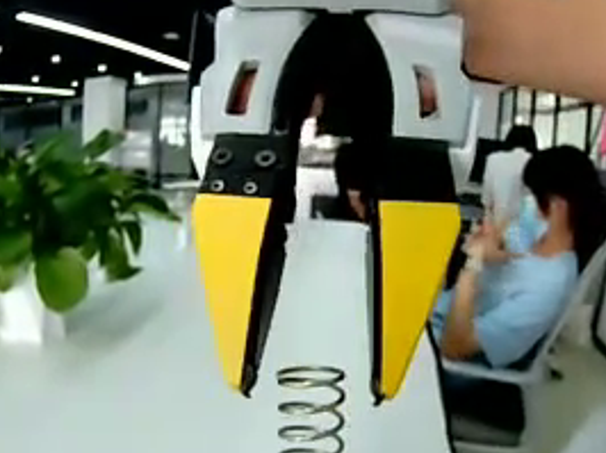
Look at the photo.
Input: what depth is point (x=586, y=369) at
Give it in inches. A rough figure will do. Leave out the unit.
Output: 95
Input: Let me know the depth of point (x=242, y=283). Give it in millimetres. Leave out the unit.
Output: 112
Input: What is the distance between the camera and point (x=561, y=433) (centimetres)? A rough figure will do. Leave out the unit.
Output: 176
